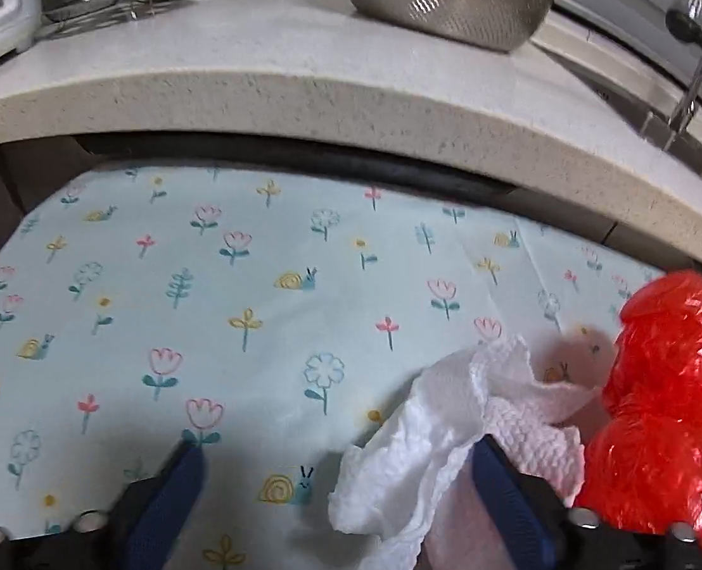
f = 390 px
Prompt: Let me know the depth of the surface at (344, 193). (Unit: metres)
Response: 0.234

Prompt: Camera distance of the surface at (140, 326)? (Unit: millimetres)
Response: 155

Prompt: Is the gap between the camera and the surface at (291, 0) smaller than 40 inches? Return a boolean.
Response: true

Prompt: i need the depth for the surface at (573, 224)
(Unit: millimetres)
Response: 252

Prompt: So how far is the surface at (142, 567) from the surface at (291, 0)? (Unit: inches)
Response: 20.8

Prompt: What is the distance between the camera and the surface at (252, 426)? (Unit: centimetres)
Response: 13.4

